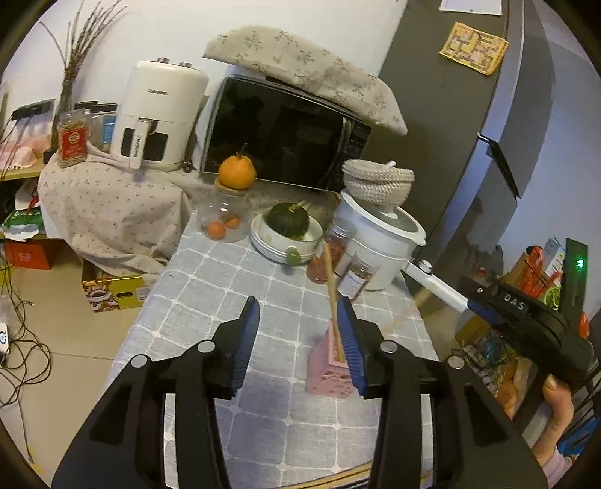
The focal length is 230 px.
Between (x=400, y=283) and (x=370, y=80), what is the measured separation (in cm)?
59.4

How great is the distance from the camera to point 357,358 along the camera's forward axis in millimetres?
83

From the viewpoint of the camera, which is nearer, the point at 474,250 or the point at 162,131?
the point at 162,131

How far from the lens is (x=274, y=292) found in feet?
1.489

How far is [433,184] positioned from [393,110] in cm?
26.3

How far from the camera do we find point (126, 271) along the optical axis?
53.9 centimetres

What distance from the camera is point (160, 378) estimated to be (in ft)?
0.201

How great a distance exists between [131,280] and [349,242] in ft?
1.995

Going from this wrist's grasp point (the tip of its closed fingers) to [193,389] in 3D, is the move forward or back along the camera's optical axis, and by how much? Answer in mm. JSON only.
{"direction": "back", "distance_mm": 74}

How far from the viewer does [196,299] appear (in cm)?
36.7

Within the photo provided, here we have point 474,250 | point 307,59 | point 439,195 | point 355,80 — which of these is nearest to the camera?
point 307,59

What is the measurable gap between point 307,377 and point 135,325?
28.2 centimetres

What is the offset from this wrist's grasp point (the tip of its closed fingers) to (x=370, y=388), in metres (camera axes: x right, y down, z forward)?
(0.025, 0.015, -0.063)

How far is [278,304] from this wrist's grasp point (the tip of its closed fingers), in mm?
313

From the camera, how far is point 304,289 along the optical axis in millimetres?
492

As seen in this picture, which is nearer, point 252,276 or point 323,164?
point 252,276

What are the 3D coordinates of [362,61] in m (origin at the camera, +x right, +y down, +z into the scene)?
(0.270, -0.804, 0.742)

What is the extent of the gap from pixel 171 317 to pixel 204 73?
58.2 cm

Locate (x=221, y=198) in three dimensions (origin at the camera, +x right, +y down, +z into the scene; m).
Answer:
(-0.178, -0.108, 0.494)

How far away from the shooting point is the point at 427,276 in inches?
19.94

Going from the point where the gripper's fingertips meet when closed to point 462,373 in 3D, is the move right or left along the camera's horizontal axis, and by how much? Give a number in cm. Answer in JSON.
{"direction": "right", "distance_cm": 5.8}

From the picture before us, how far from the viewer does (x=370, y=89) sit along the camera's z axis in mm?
517

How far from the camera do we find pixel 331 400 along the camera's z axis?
0.973 ft

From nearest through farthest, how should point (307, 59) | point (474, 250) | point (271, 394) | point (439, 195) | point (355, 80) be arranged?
point (271, 394)
point (307, 59)
point (355, 80)
point (439, 195)
point (474, 250)

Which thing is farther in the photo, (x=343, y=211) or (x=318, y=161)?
(x=318, y=161)

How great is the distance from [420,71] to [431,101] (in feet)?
0.523

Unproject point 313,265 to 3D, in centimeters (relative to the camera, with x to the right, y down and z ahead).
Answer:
(2.9, 4.3, 51.2)
